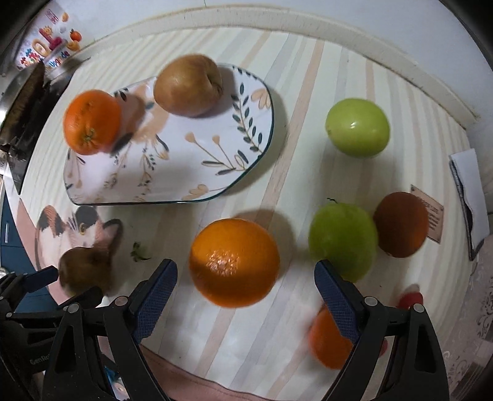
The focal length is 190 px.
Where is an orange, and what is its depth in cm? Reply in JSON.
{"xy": [233, 266], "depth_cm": 11.1}
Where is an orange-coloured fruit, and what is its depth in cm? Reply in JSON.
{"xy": [100, 124], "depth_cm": 13.7}
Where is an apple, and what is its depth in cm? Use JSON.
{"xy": [189, 85], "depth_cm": 12.5}
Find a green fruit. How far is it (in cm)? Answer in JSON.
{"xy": [356, 126], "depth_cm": 12.3}
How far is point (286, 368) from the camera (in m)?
0.136
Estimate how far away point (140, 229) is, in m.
0.172
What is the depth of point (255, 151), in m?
0.146
